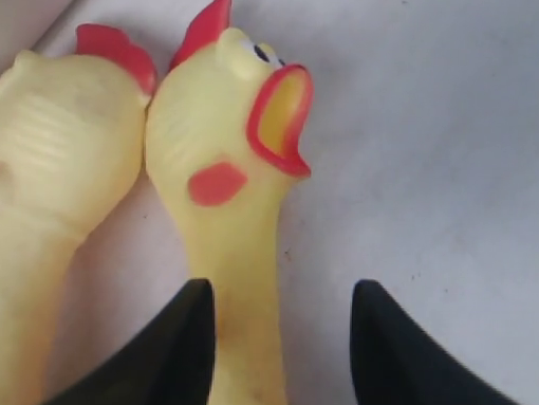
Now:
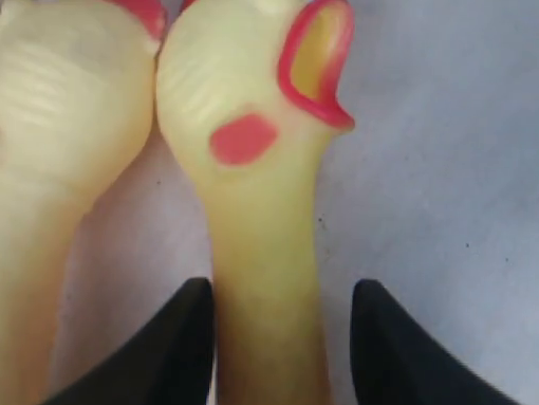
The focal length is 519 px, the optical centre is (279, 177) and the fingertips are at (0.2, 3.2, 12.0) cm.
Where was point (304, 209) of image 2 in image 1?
[269, 244]
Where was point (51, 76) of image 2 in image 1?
[56, 126]
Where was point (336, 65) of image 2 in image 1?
[298, 123]
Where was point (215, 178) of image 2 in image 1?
[192, 215]
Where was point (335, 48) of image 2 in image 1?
[297, 109]
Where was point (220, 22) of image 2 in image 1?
[201, 83]
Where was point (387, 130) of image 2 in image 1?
[344, 175]
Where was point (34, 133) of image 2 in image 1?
[40, 174]
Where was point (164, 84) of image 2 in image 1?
[152, 133]
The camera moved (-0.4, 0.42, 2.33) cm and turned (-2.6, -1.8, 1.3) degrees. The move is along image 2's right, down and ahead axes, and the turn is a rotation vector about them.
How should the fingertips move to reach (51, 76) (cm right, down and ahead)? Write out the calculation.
Same point in image 1: (56, 126)
Lens distortion: small
Corrected for the turn = (56, 126) rotated by (2.6, 1.8, -1.3) degrees = (73, 108)
Parallax in y = 108 - 76 = 32 px
Pixels from centre = 108 - 177 = -69 px
Depth = (focal length * move down - pixels from centre * move ahead) / parallax = (519 * 0.42 - (-69) * 2.33) / 32 = (217.98 - (-160.77)) / 32 = 378.75 / 32 = 11.8 cm
Right of the camera = (x - centre x) * depth / focal length = (51 - 279) * 11.8 / 519 = -5.2 cm
Down from the camera = (y - centre y) * depth / focal length = (76 - 177) * 11.8 / 519 = -2.3 cm
Offset = (right, down, depth) - fingertips = (-5.2, -2.3, 11.8) - (0.2, 3.2, 12.0) = (-5.4, -5.5, -0.2) cm
If I closed now, would that point be between the fingertips? no
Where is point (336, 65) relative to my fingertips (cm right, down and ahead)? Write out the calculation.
Same point in image 1: (298, 123)
Lens distortion: small
Corrected for the turn = (298, 123) rotated by (2.6, 1.8, -1.3) degrees = (313, 98)
Parallax in y = 98 - 65 = 33 px
Pixels from centre = 98 - 177 = -79 px
Depth = (focal length * move down - pixels from centre * move ahead) / parallax = (519 * 0.42 - (-79) * 2.33) / 33 = (217.98 - (-184.07)) / 33 = 402.05 / 33 = 12.2 cm
Right of the camera = (x - centre x) * depth / focal length = (336 - 279) * 12.2 / 519 = 1.3 cm
Down from the camera = (y - centre y) * depth / focal length = (65 - 177) * 12.2 / 519 = -2.6 cm
Offset = (right, down, depth) - fingertips = (1.3, -2.6, 12.2) - (0.2, 3.2, 12.0) = (1.1, -5.8, 0.2) cm
If I closed now, would that point be between the fingertips? no
